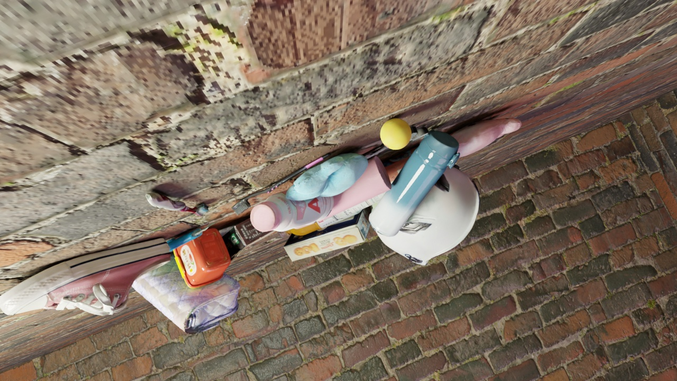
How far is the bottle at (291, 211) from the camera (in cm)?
75.1
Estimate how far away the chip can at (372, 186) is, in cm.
93.8
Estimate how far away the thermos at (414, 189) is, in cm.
85.7
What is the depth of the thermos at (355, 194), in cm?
87.9
